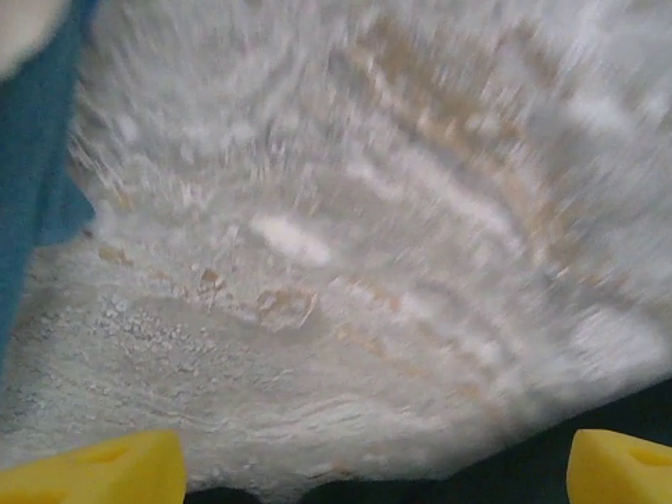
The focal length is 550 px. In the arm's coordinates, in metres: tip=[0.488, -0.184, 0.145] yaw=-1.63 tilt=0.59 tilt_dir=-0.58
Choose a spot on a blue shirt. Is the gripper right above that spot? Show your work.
Blue shirt: pixel (14, 200)
Going straight down, the gripper lands at: (276, 365)
Offset right in the image ~ -0.078 m
Offset up in the image ~ 0.054 m
Image right, in the arm's axes = (cos(yaw), sin(yaw)) = (cos(-1.63), sin(-1.63)) = (-0.059, -0.998)
Image up, in the arm's axes = (-sin(yaw), cos(yaw)) = (0.998, -0.059)
Move = offset right * image right + offset up * image up = -0.078 * (-0.059, -0.998) + 0.054 * (0.998, -0.059) = (0.058, 0.075) m
Target = tip + move = (0.488, -0.184) + (0.058, 0.075) = (0.546, -0.109) m
Length of the move = sqrt(0.058**2 + 0.075**2) = 0.095 m
Lined up (within 0.02 m)? 0.095 >= 0.02, so no
